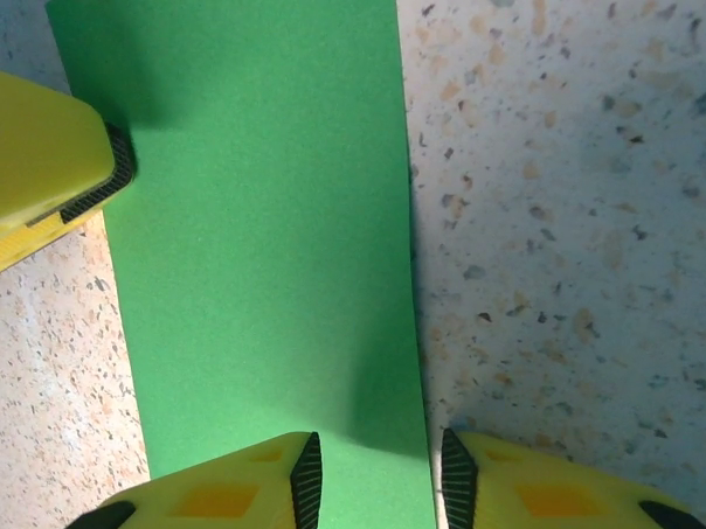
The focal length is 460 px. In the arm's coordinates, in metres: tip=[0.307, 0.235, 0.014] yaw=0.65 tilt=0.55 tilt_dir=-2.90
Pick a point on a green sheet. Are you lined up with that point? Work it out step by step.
Green sheet: pixel (258, 230)
Going straight down, the gripper lands at: (397, 438)
Offset right in the picture ≈ -0.034 m
Offset up in the picture ≈ 0.043 m
Picture right, in the arm's axes = (cos(yaw), sin(yaw)) = (cos(0.65), sin(0.65)) = (0.796, 0.605)
Picture up, in the arm's axes = (-sin(yaw), cos(yaw)) = (-0.605, 0.796)
Move = offset right * picture right + offset up * picture up = -0.034 * (0.796, 0.605) + 0.043 * (-0.605, 0.796) = (-0.053, 0.014) m
Goal = tip + move = (0.307, 0.235) + (-0.053, 0.014) = (0.254, 0.249) m
Distance to move = sqrt((-0.053)^2 + 0.014^2) = 0.055 m
Lined up (within 0.02 m)? 0.055 >= 0.02, so no
